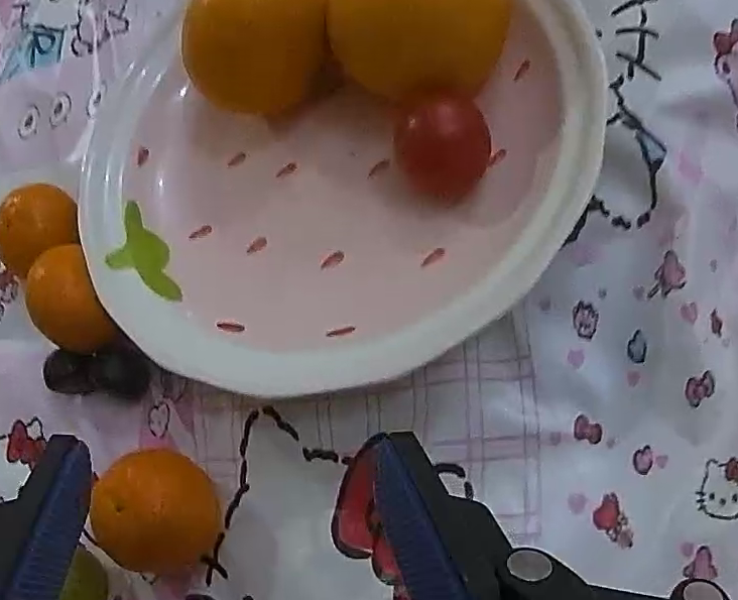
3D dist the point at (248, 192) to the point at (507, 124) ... 0.10 metres
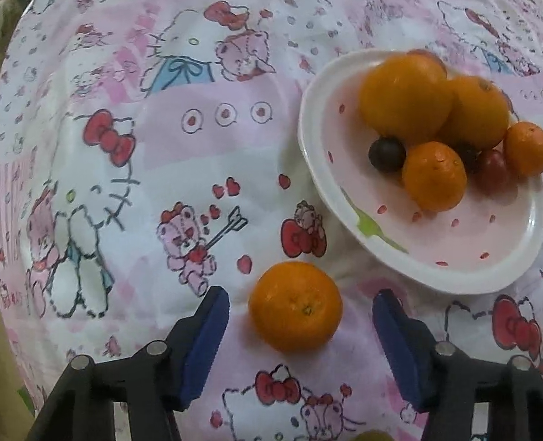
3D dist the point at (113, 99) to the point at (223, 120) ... 0.09 metres
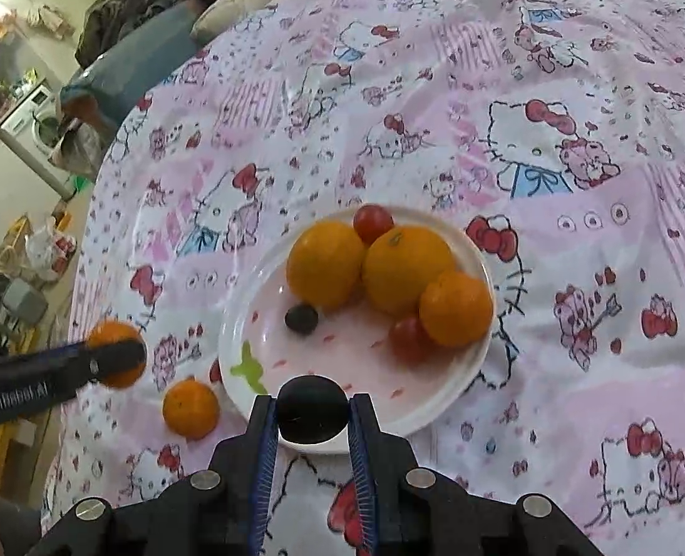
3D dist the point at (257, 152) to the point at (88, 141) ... 0.56 metres
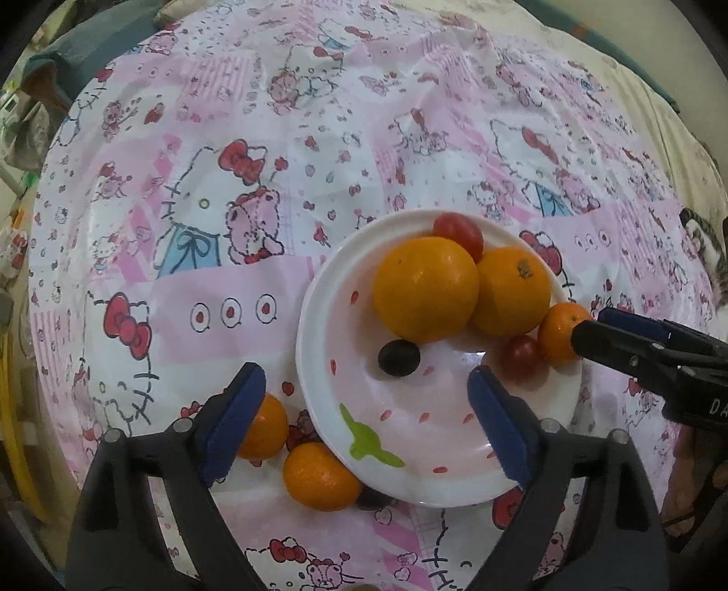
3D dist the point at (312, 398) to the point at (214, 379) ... 0.06 metres
